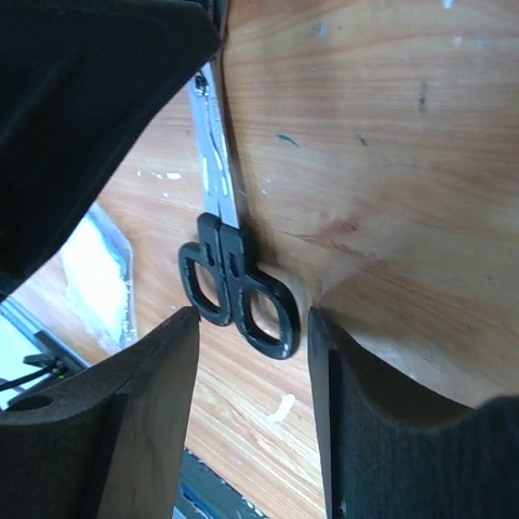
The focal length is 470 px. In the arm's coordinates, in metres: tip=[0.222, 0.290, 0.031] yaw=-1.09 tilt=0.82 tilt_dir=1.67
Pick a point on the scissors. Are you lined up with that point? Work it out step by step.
Scissors: pixel (226, 251)
Where the gripper would land if lowered vertically: (273, 304)
Gap right in the picture ≈ -0.020 m
Gap up in the picture ≈ 0.013 m
Picture right, in the arm's axes = (cos(yaw), sin(yaw)) = (cos(-1.09), sin(-1.09)) = (0.462, -0.887)
Picture up, in the arm's axes = (-sin(yaw), cos(yaw)) = (0.887, 0.462)
Move = gap right * picture right + gap up * picture up = -0.020 * (0.462, -0.887) + 0.013 * (0.887, 0.462) = (0.002, 0.024) m
Target = tip + move = (0.222, 0.290) + (0.002, 0.024) = (0.224, 0.314) m
Length of the move = sqrt(0.002^2 + 0.024^2) = 0.024 m
Lined up (within 0.02 m)? 0.024 >= 0.02, so no
